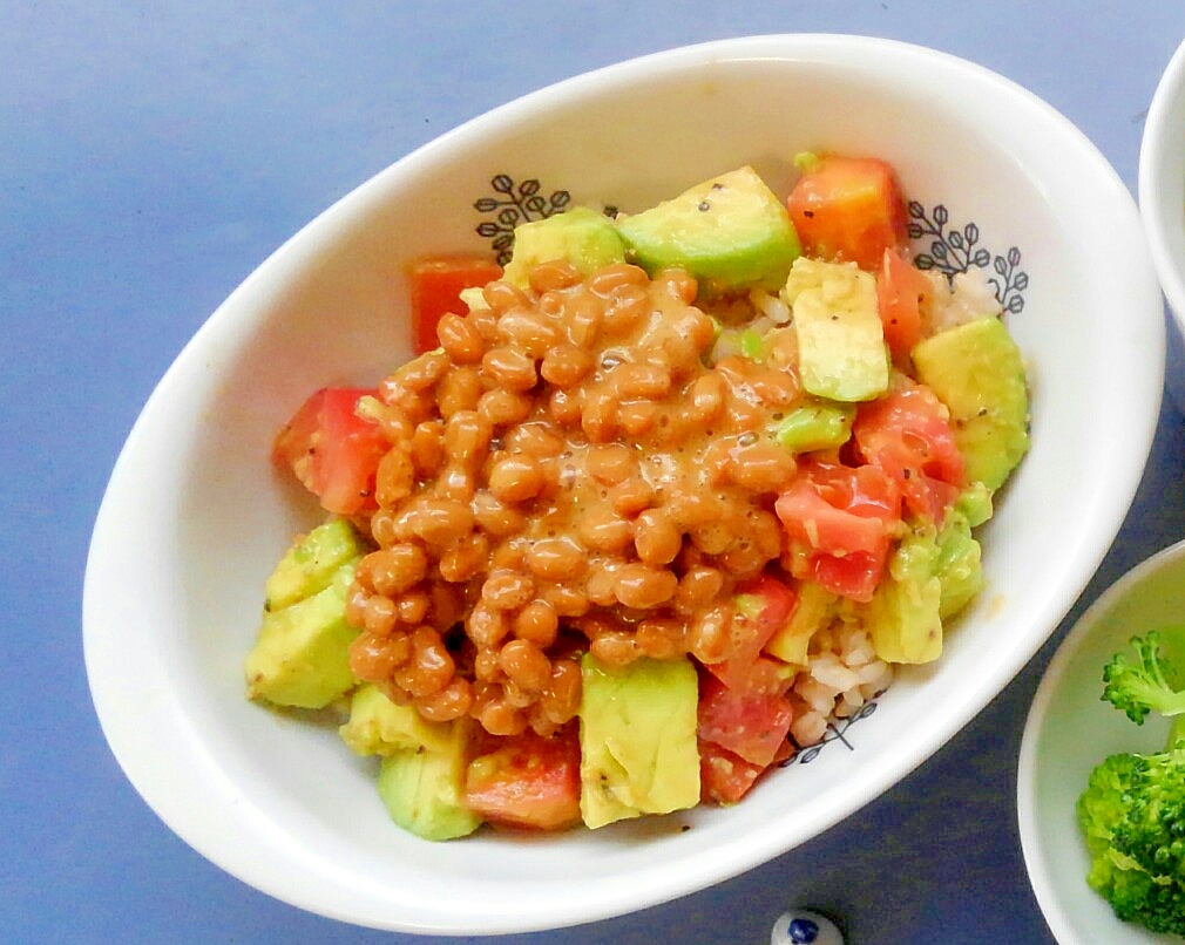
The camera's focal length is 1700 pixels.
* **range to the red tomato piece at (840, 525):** 289 millimetres
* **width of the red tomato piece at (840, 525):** 23 millimetres
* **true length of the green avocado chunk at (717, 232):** 34 millimetres
